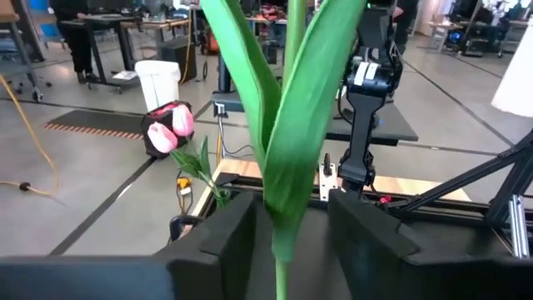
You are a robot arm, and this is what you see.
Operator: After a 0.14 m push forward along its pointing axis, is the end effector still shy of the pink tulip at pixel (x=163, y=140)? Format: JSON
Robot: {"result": true}
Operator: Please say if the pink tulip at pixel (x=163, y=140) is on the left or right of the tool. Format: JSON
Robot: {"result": "left"}
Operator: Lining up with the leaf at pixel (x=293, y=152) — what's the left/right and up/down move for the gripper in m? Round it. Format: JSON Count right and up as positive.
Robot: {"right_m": 0.00, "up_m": 0.02}
